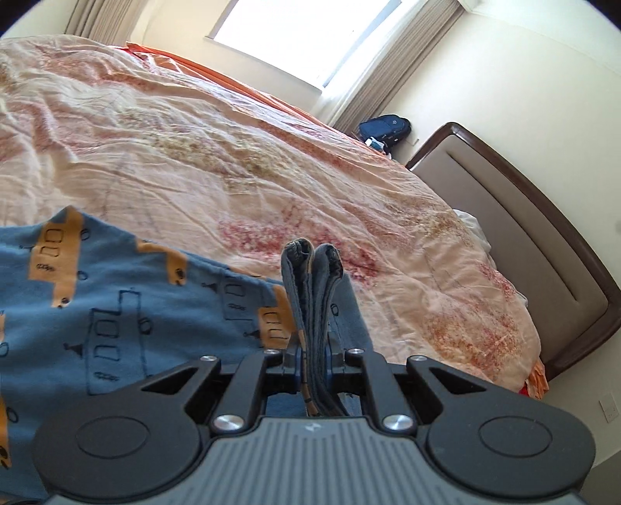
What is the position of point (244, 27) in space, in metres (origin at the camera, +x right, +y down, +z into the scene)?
(-0.711, -2.484, 2.107)

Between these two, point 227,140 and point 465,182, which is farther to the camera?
point 465,182

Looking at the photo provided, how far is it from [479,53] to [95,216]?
2.916 m

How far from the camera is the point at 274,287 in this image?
26.2 centimetres

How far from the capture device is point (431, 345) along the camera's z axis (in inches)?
15.66

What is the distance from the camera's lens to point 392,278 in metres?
0.430

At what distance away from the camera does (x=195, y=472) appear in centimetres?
4.2

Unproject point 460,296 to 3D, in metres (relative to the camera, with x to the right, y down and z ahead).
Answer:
(0.283, 0.051, 0.504)

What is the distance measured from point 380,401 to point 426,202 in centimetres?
70.5

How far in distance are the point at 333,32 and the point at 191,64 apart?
247.9cm

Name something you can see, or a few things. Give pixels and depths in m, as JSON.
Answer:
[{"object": "wrinkled cream quilt", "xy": [233, 163], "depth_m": 0.391}, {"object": "blue backpack", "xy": [384, 128], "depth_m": 2.297}, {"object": "padded headboard", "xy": [524, 241], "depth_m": 1.247}, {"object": "pants", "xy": [116, 310], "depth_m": 0.153}]

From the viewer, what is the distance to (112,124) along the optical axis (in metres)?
0.283

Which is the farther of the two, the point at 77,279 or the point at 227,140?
the point at 227,140

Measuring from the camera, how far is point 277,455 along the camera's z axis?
4.9 centimetres

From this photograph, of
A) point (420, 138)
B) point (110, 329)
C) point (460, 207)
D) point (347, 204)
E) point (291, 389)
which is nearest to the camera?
point (291, 389)

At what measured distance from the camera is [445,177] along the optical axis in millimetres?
1739

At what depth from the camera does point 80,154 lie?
22.0 cm

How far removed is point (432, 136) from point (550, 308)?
149.7 cm
